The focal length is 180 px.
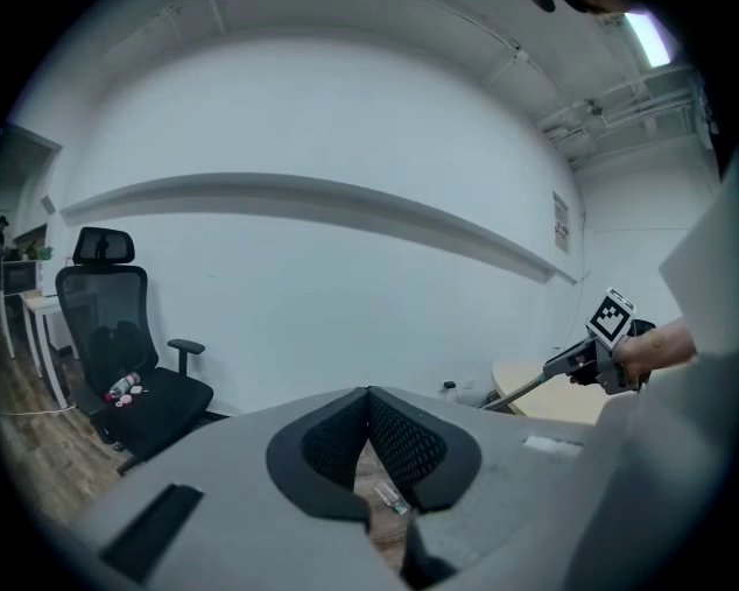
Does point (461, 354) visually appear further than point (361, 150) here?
Yes

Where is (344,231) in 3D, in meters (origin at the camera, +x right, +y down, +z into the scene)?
(-0.130, -0.334, 0.883)

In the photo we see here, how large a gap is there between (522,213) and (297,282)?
1579 millimetres

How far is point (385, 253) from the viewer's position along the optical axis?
948 mm

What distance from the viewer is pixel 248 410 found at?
88.3 cm

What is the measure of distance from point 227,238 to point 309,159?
1.864 feet

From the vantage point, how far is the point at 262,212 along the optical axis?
0.774 m

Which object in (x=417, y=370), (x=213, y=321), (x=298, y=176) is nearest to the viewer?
(x=298, y=176)

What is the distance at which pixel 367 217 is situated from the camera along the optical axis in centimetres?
90.0

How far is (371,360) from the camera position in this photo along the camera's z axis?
1.017m

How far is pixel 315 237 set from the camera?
85.3 cm

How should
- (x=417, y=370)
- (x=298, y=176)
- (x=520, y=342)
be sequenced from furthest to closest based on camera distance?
1. (x=520, y=342)
2. (x=417, y=370)
3. (x=298, y=176)

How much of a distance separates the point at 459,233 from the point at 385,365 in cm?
96.9

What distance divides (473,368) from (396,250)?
112.8cm

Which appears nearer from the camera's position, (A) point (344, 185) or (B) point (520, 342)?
(A) point (344, 185)

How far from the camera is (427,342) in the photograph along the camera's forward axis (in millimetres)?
1091

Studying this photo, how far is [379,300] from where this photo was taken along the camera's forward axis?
3.202 feet

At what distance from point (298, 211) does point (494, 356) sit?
178.4 cm

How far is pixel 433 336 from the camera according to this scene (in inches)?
43.09

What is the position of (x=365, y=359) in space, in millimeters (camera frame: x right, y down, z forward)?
(-24, 380, 1008)

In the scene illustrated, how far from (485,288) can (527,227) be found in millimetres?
579

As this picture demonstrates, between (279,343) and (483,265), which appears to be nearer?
(279,343)

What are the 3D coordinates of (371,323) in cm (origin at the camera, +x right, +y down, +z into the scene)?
(1.0, 15.8, 98.4)
